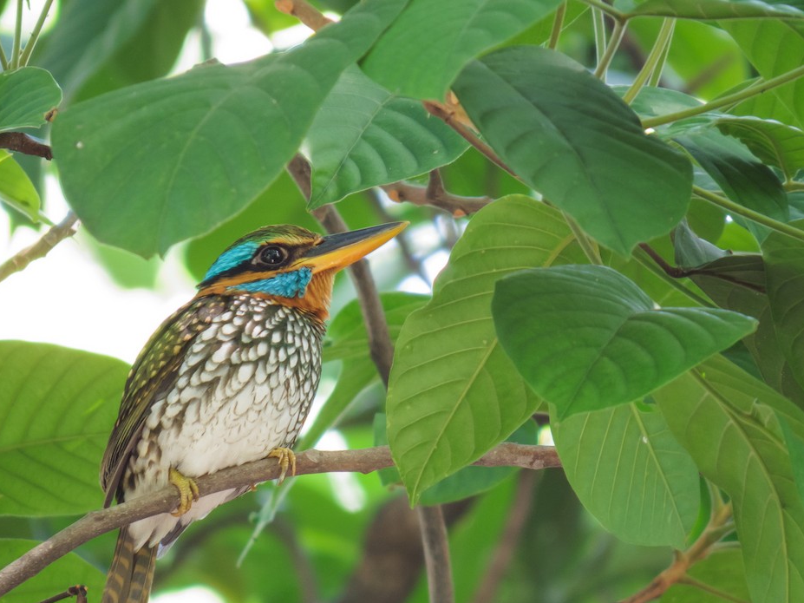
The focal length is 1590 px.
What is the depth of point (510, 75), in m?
0.51
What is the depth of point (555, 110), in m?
0.50
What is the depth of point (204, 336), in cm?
75.6
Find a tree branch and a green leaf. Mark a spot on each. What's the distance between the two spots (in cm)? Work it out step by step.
Tree branch: pixel (159, 505), depth: about 60.0 cm
Green leaf: pixel (466, 348), depth: about 57.9 cm
Offset in the image plane: about 12.8 cm
Depth offset = 60.0 - 57.9 = 2.1 cm
Straight-line distance = sqrt(offset in the image plane^2 + depth offset^2) = sqrt(12.8^2 + 2.1^2) = 13.0 cm
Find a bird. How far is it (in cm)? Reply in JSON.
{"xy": [215, 400], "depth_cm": 74.8}
